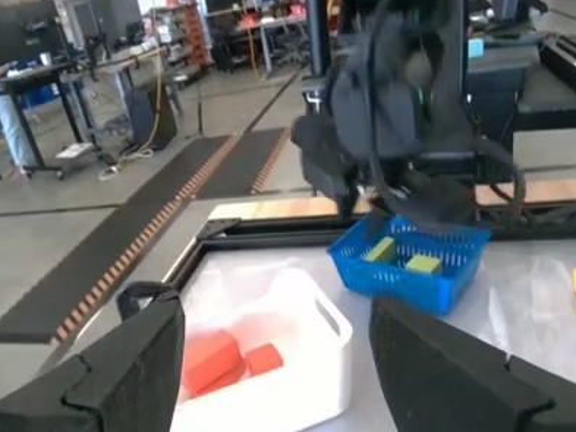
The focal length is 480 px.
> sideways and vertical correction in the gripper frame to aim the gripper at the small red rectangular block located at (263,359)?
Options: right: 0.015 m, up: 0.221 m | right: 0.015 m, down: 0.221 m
right: 0.015 m, down: 0.221 m
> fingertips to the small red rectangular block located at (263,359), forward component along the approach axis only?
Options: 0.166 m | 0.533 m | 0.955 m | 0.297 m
0.297 m
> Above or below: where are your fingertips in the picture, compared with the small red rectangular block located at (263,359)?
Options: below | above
above
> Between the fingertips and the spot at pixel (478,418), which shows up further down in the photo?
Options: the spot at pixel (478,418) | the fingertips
the spot at pixel (478,418)
